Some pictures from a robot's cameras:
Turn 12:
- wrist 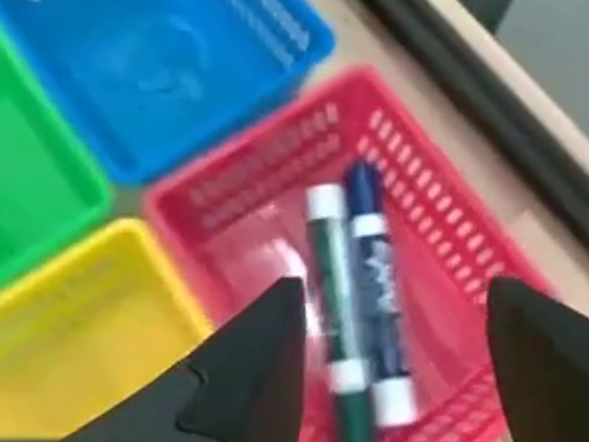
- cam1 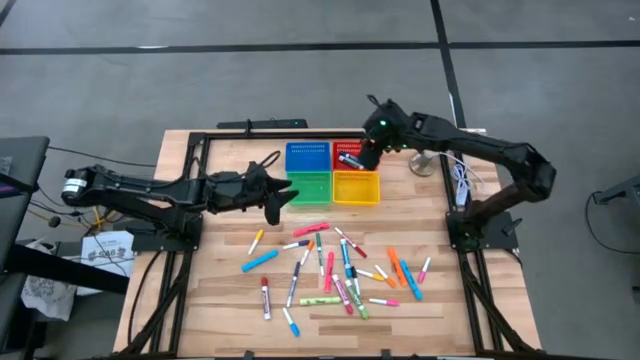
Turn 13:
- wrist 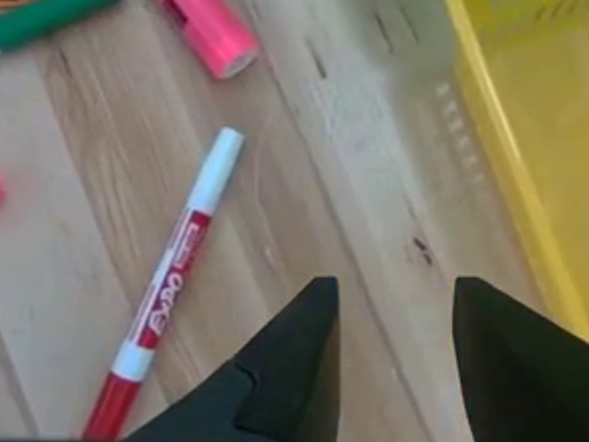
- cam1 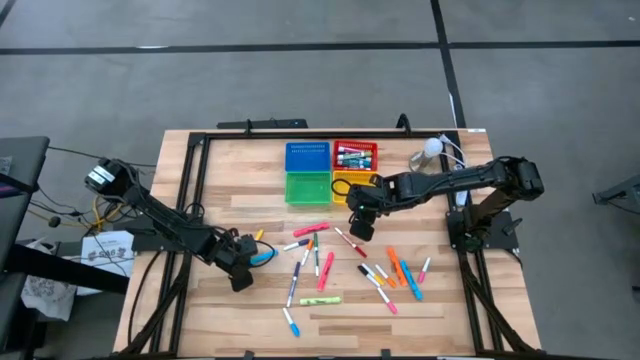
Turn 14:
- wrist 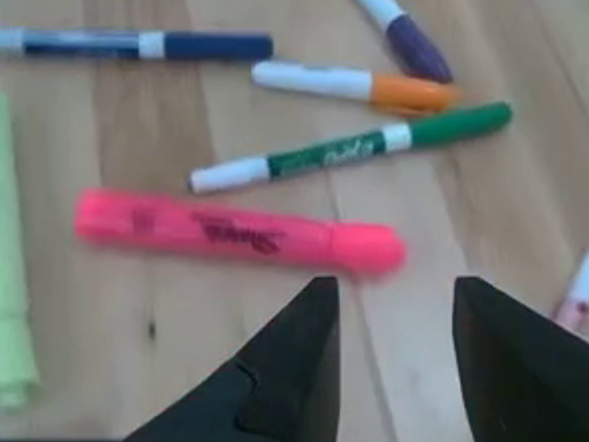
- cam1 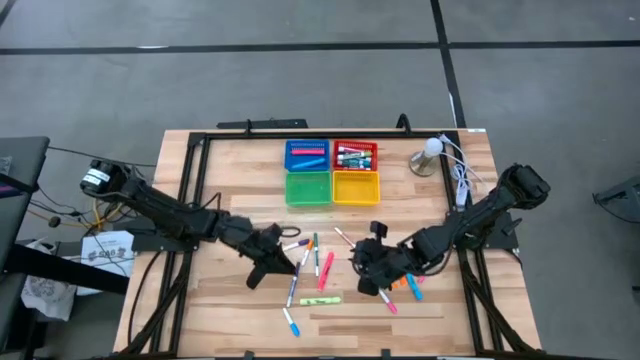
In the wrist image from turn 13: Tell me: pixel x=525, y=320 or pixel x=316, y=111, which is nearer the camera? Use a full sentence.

In the comparison between pixel x=525, y=320 and pixel x=316, y=111, the closer to the camera is pixel x=525, y=320.

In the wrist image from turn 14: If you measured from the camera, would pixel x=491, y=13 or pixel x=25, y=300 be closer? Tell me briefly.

Depth-wise, of pixel x=491, y=13 and pixel x=25, y=300, the nearer is pixel x=25, y=300.

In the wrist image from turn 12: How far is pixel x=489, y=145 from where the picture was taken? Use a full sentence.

From the look of it, pixel x=489, y=145 is 13.0 inches from the camera.

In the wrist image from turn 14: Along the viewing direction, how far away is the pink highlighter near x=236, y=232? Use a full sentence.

Seen from the camera, the pink highlighter near x=236, y=232 lies at a depth of 9.5 inches.

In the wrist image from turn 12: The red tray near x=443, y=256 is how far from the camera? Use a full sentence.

The red tray near x=443, y=256 lies at roughly 12.0 inches from the camera.

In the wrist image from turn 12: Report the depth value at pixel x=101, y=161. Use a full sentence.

Relative to the camera, pixel x=101, y=161 sits at a depth of 10.5 inches.

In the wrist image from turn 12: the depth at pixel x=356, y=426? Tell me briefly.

Along the camera's viewing axis, pixel x=356, y=426 is 10.8 inches out.

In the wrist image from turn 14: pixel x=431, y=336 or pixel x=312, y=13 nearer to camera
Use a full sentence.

Weighing pixel x=431, y=336 against pixel x=312, y=13 for camera distance, the nearer is pixel x=431, y=336.

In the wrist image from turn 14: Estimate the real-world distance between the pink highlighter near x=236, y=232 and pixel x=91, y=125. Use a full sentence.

Going straight from the pink highlighter near x=236, y=232 to pixel x=91, y=125 covers 3.3 inches.

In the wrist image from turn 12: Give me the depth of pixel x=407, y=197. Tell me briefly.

Looking through the camera, pixel x=407, y=197 is about 12.1 inches away.

